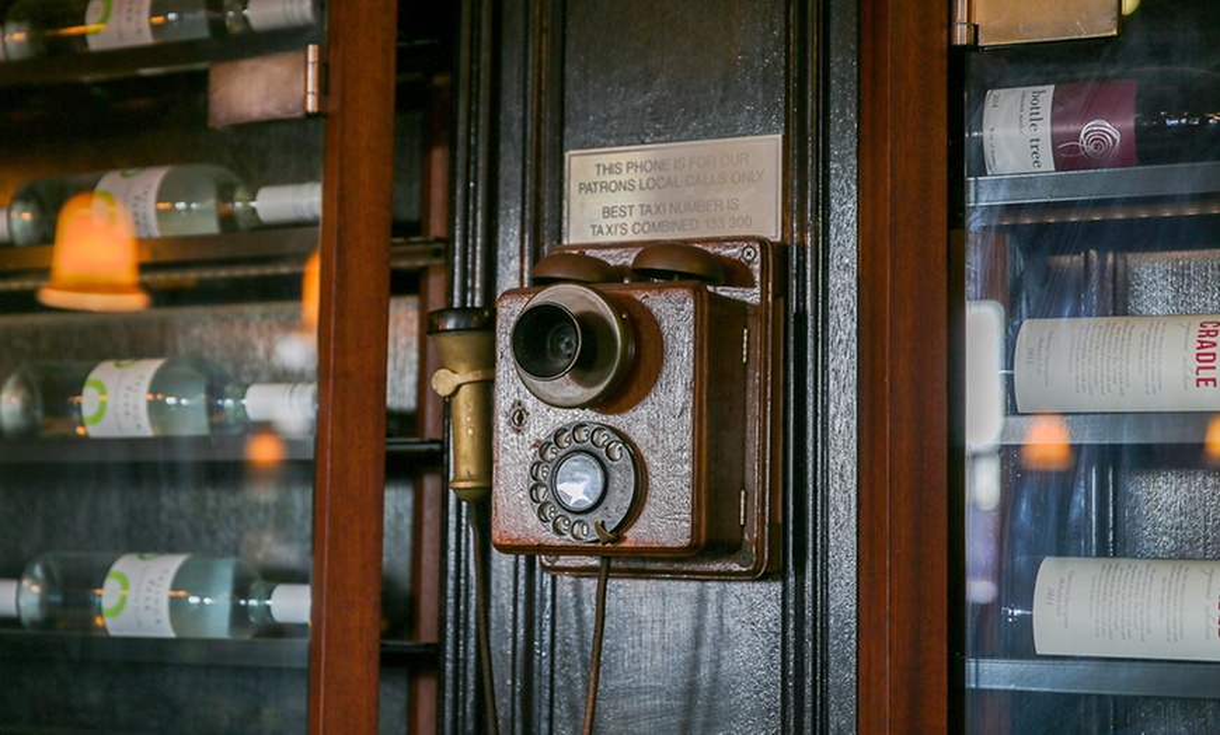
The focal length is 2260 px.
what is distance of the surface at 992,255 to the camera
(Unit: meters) 1.70m
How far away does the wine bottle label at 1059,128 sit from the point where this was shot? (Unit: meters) 1.72m
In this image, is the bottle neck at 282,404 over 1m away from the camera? yes
